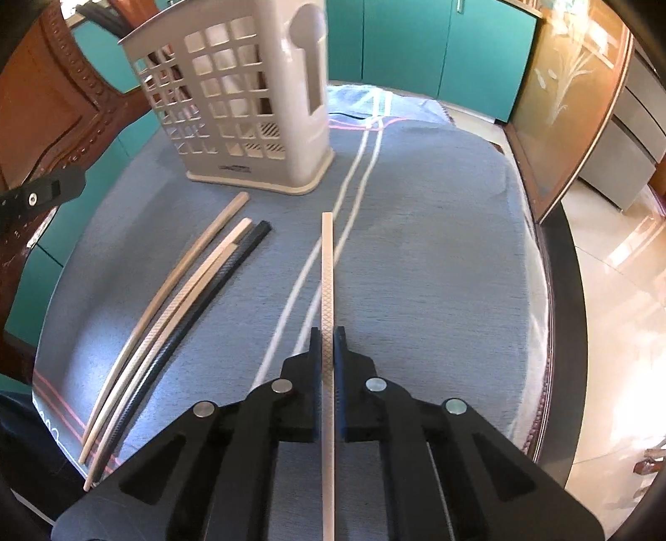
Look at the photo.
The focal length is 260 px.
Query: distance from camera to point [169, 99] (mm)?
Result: 128 millimetres
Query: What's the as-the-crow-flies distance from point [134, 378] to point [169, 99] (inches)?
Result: 7.6 inches
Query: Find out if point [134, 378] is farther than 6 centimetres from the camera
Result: yes
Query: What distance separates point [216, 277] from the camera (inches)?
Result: 5.8 inches
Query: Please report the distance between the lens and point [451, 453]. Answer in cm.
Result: 4.9 centimetres
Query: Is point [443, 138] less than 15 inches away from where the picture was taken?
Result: yes
